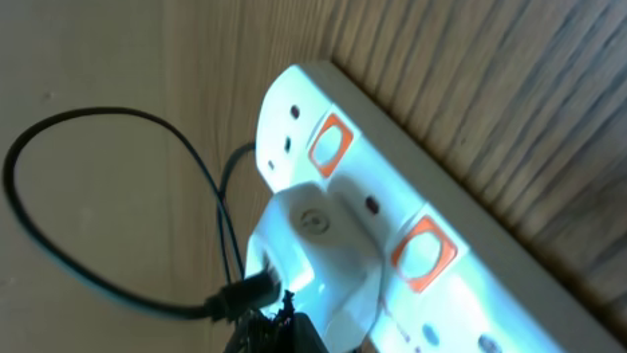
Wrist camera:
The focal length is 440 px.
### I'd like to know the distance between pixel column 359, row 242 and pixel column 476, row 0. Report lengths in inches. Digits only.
3.2

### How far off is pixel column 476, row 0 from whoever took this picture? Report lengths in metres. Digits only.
0.129

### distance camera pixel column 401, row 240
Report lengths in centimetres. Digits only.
14.6

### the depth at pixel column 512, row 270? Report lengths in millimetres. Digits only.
127

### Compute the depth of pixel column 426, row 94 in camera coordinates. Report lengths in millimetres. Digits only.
154

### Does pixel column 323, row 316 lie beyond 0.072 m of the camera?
Yep

